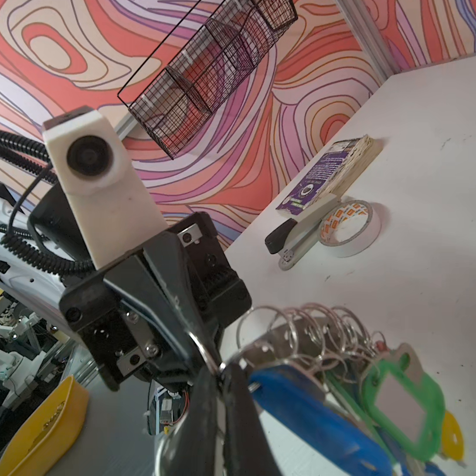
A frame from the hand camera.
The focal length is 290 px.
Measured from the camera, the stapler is 501 millimetres away.
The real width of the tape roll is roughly 85 millimetres.
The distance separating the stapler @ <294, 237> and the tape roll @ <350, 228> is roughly 90 millimetres.
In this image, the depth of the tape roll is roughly 450 millimetres.
